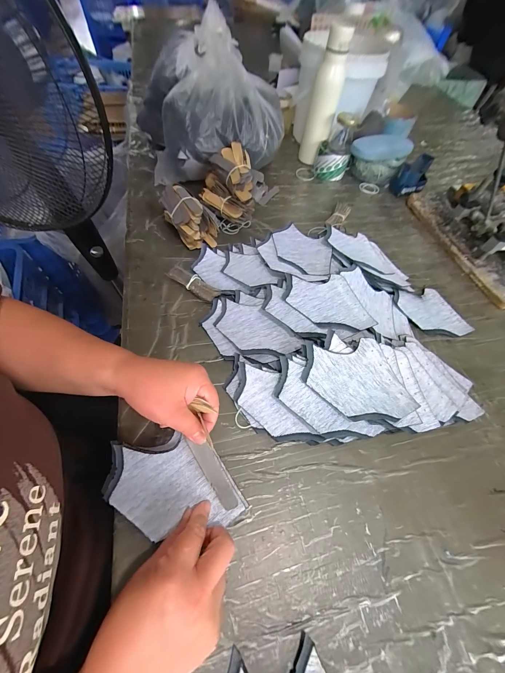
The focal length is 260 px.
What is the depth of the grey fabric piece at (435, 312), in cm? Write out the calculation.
Opposite edges: (398, 291), (473, 330)
Physical size ≈ 14.7 cm
Size in the image = √((473 − 398)² + (330 − 291)²) = 85 px
Distance from the camera = focal length × physical size / size in the image = 260 × 14.7 / 85 = 45.0 cm
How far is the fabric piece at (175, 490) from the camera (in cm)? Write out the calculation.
Opposite edges: (104, 497), (244, 497)
Physical size ≈ 15.2 cm
Size in the image = 244 − 104 = 140 px
Distance from the camera = focal length × physical size / size in the image = 260 × 15.2 / 140 = 28.2 cm
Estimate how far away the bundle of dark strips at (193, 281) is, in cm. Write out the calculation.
Opposite edges: (171, 268), (215, 298)
Physical size ≈ 8.8 cm
Size in the image = √((215 − 171)² + (298 − 268)²) = 53 px
Distance from the camera = focal length × physical size / size in the image = 260 × 8.8 / 53 = 43.2 cm
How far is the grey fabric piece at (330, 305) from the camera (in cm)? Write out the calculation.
Opposite edges: (286, 301), (368, 313)
Physical size ≈ 12.7 cm
Size in the image = √((368 − 286)² + (313 − 301)²) = 83 px
Distance from the camera = focal length × physical size / size in the image = 260 × 12.7 / 83 = 39.8 cm
